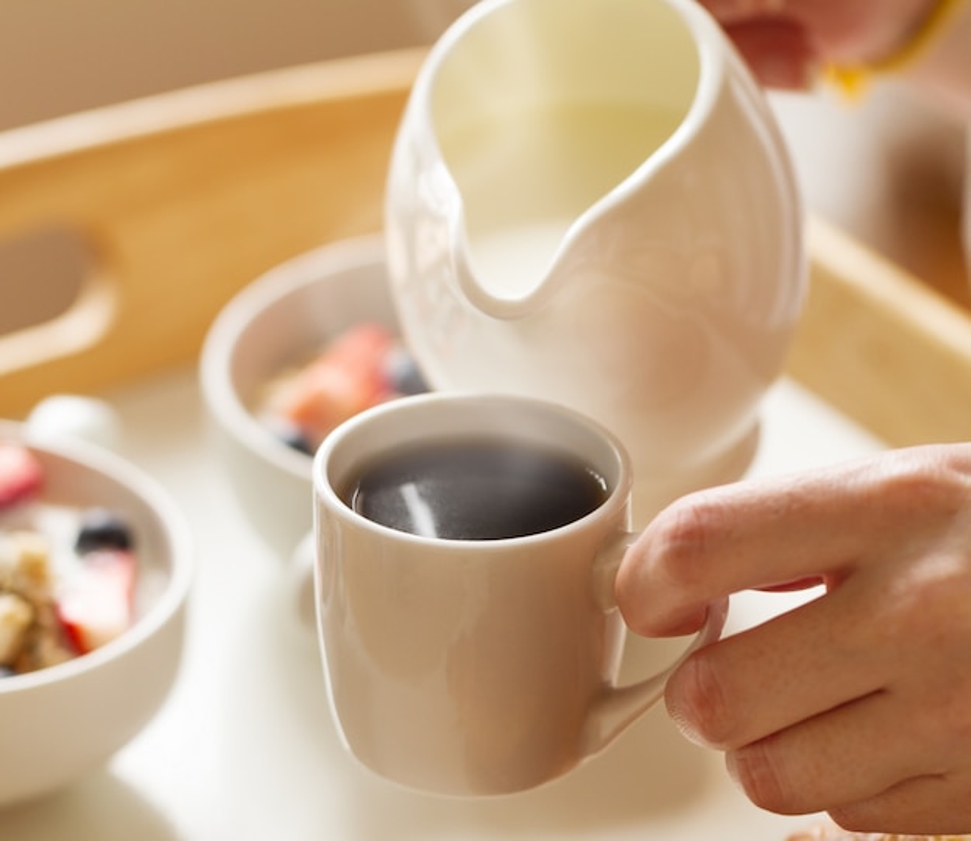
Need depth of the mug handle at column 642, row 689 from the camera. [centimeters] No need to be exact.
46
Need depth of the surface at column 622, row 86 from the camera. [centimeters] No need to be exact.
56
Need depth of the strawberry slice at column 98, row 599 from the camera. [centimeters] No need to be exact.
55
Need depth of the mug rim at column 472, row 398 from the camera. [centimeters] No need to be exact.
47
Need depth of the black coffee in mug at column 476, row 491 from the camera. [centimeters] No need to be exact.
47
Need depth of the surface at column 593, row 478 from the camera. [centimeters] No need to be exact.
47
